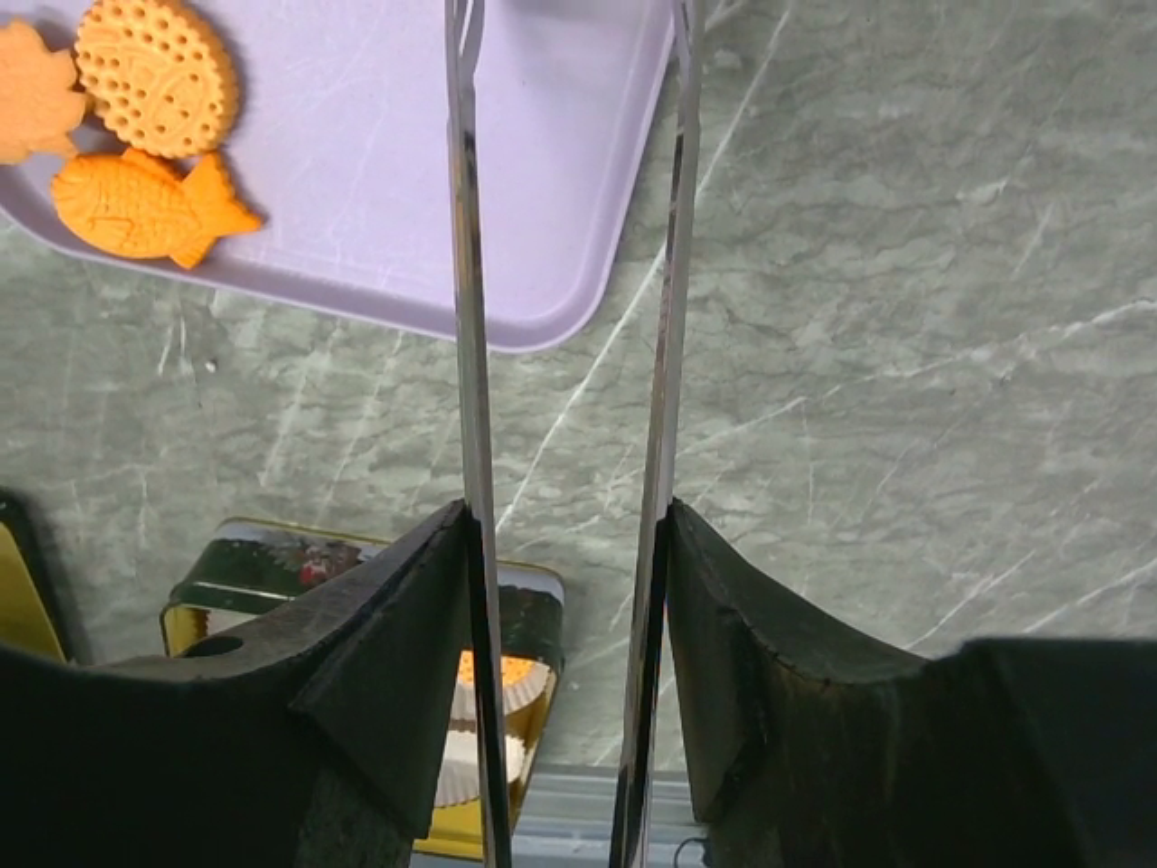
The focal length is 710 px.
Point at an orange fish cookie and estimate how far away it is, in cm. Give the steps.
Position in the image: (131, 207)
Opposite edges: (153, 257), (159, 161)
Span in the image = sqrt((159 - 153)^2 + (257 - 161)^2) = 96 px
Actual span ≈ 3.2 cm
Depth = focal length * actual span / span in the image = 710 * 3.2 / 96 = 23.7 cm
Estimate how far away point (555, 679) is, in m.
0.311
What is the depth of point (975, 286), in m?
0.272
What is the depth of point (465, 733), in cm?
39.8
